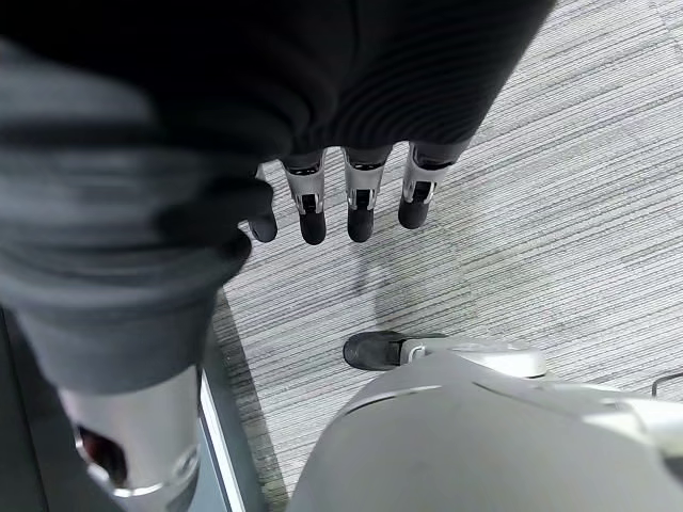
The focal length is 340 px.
- Distance of the surface at (231, 388) from the lens (centimetres)? Round it.
- 56 cm
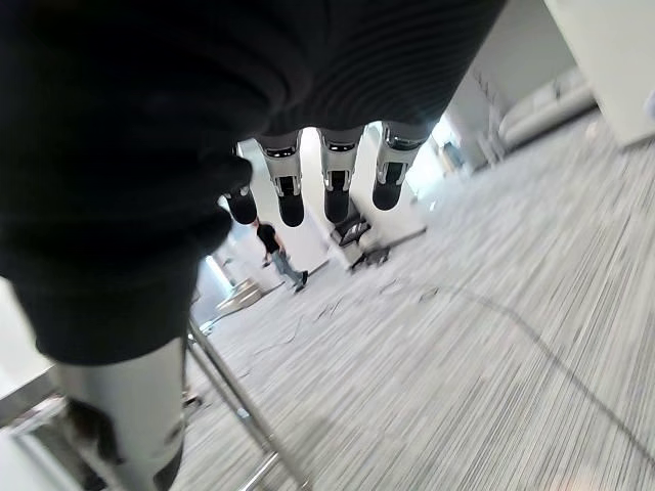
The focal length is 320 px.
- Distance of the surface at (239, 93) from the lens (centimetres)? Round it.
- 6 cm
